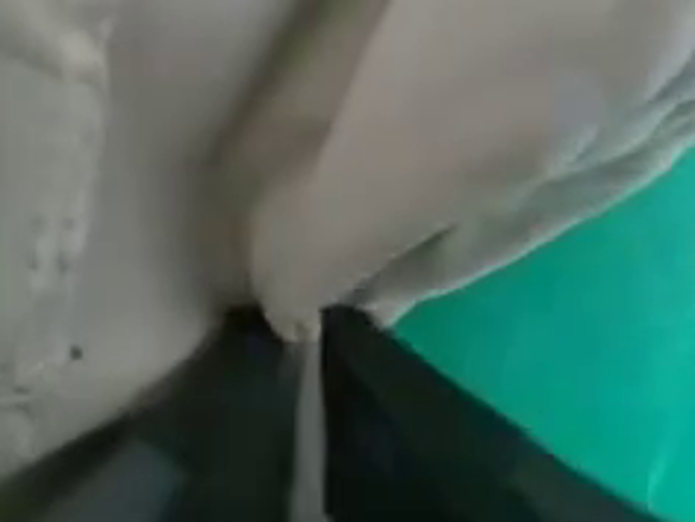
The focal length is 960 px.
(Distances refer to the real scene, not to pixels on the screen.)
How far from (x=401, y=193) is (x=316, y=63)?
0.057 feet

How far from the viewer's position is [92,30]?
9.3cm

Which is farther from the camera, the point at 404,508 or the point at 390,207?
the point at 390,207

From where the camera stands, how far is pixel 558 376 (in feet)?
0.39

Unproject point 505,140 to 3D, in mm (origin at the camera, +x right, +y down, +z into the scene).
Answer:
(16, -13, 107)

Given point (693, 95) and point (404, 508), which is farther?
point (693, 95)

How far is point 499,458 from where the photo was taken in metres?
0.07

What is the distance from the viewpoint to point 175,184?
0.10 m

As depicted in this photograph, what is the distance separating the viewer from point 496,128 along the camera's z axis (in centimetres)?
10.6

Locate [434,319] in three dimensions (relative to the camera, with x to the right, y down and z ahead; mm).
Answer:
(10, 7, 119)

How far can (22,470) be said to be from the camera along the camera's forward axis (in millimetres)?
102

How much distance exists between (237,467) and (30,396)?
0.04 m

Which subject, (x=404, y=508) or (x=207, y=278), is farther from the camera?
(x=207, y=278)

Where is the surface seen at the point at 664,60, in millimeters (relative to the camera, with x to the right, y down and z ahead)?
(34, -22, 109)

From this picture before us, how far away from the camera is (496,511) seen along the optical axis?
0.07 m

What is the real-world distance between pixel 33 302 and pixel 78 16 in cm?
3.0

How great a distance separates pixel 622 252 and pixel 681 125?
1.6cm

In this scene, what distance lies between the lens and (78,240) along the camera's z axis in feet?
0.32

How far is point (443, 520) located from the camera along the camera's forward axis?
6.7 cm

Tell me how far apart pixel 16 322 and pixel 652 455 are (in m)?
0.07
